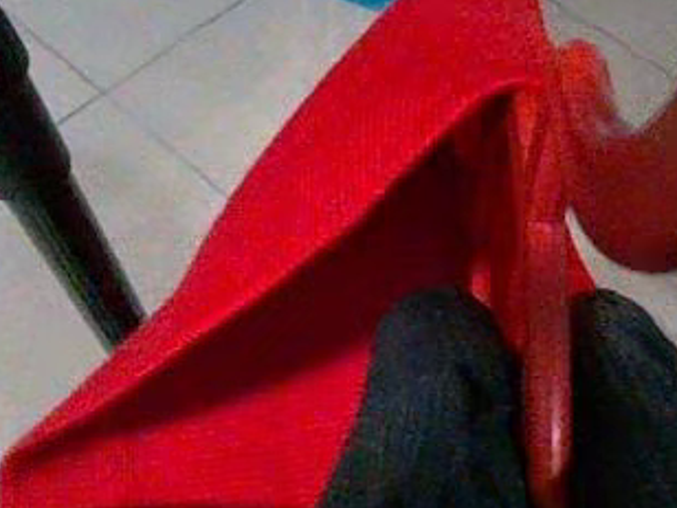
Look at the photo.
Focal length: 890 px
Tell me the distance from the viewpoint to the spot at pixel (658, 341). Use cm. It's roughly 7.5 cm from the lens.
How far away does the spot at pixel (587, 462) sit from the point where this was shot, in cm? The spot at pixel (587, 462) sits about 6.3 cm away.
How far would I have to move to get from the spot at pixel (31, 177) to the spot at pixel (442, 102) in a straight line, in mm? Best guess: 229 mm.
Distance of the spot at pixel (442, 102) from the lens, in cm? It's about 9.5 cm away.
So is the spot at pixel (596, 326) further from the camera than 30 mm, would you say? Yes
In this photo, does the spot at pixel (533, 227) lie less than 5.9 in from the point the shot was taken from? Yes
